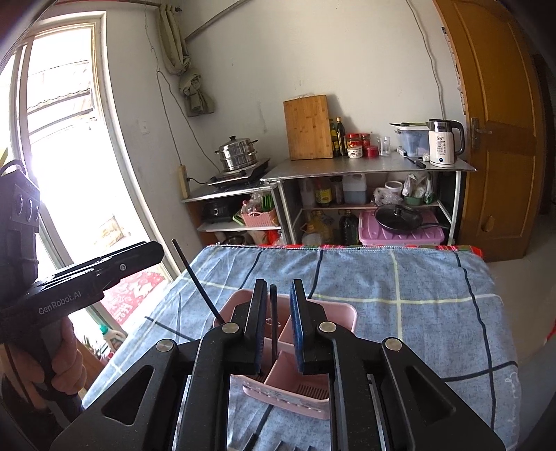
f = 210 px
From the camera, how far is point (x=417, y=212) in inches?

Roughly 41.8 inches.

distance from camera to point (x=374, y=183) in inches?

Roughly 52.8 inches.

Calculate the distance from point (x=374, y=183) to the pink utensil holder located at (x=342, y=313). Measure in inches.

Roughly 53.6 inches.

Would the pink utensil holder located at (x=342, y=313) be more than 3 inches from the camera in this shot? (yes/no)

Yes.

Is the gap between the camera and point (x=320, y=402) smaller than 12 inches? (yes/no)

Yes.

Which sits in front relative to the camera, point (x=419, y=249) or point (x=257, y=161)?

Point (x=419, y=249).

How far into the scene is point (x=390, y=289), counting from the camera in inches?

Roughly 13.9 inches.

